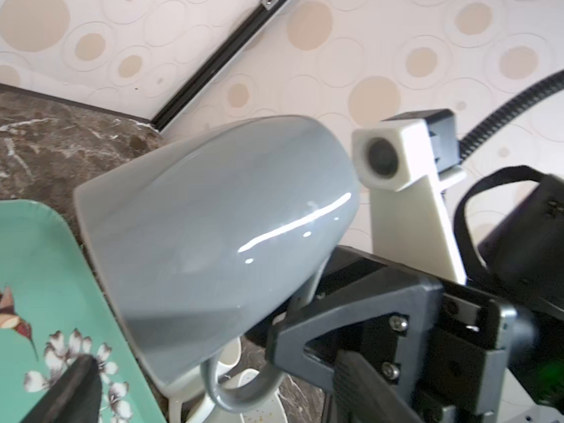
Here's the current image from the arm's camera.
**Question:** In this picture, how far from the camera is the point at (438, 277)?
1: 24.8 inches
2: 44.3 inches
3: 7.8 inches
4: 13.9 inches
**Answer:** 3

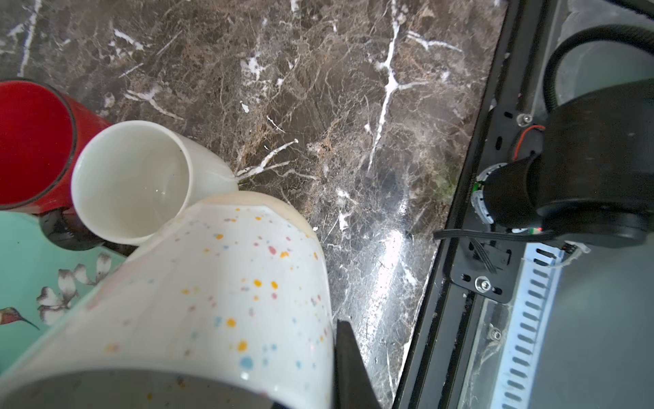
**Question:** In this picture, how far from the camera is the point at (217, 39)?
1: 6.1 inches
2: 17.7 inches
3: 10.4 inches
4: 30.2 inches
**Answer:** 3

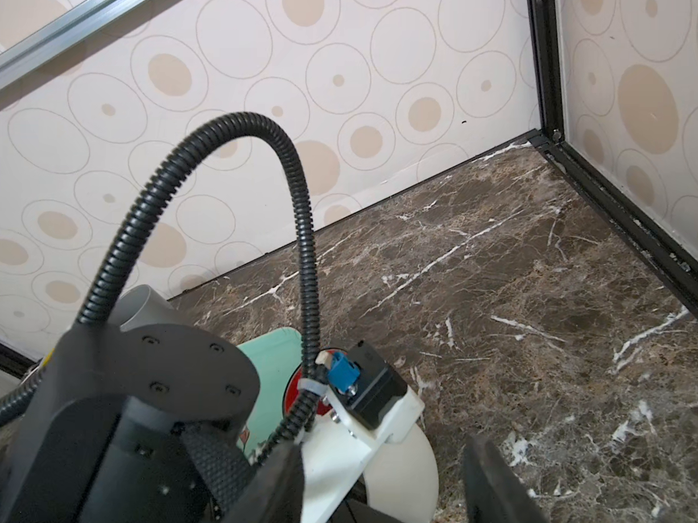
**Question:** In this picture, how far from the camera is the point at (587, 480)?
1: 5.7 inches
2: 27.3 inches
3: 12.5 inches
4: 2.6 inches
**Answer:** 3

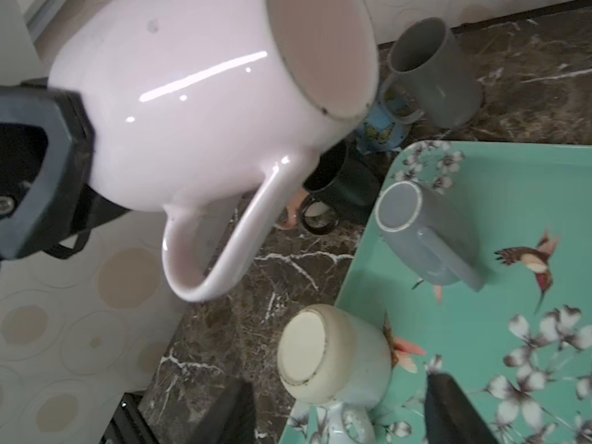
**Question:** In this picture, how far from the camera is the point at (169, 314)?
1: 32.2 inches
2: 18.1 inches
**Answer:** 1

